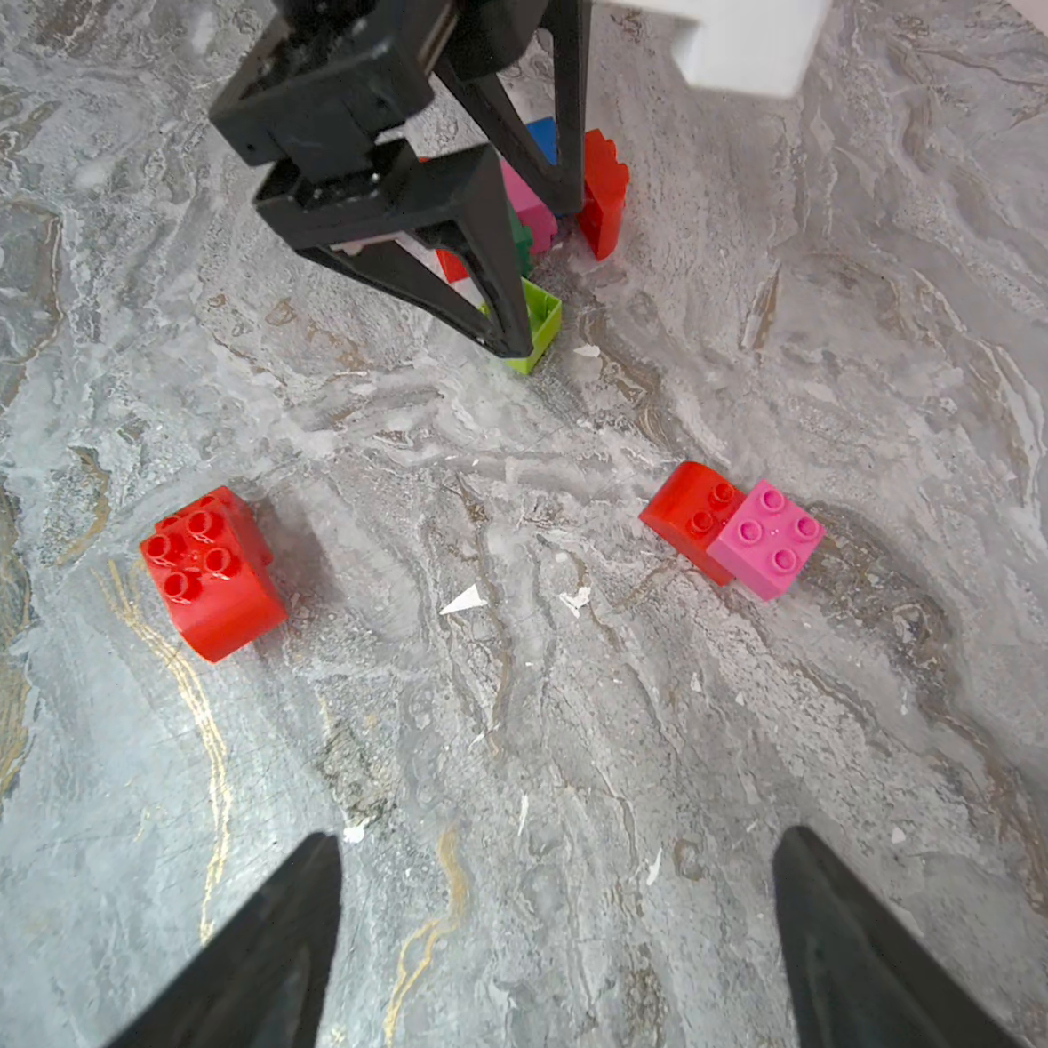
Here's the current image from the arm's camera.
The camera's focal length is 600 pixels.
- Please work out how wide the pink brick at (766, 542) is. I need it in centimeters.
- Approx. 3.3 centimeters.
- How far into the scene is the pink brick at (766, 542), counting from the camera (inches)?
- Approx. 9.3 inches.
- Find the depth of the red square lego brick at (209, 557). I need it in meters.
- Approx. 0.225 meters.
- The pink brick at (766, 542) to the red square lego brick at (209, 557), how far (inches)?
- Approx. 8.4 inches.
